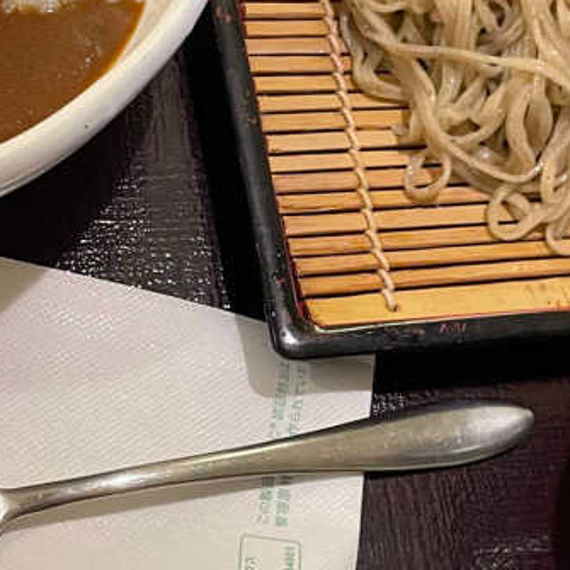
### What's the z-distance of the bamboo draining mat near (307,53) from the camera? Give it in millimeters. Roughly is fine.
Somewhere near 399 mm.

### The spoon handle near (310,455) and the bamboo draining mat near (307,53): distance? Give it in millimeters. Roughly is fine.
Somewhere around 113 mm.

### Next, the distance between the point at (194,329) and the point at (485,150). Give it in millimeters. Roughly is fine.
Approximately 97 mm.

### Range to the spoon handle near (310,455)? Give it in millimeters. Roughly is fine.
About 333 mm from the camera.

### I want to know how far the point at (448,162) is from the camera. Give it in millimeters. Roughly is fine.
The camera is 394 mm from the point at (448,162).

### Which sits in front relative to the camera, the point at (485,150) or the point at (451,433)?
That's the point at (451,433).

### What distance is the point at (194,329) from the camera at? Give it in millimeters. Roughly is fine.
Approximately 350 mm.

